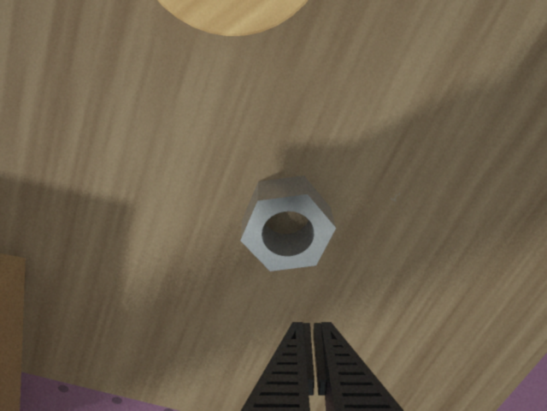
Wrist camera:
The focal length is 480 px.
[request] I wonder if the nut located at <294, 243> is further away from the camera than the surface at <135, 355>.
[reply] nope
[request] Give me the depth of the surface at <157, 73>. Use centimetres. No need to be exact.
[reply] 17 centimetres
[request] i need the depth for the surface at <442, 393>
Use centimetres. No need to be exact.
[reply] 25 centimetres
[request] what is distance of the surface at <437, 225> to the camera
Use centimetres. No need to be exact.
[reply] 20 centimetres
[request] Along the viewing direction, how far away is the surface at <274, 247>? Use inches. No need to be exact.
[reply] 8 inches
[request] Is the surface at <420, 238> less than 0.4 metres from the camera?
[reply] yep
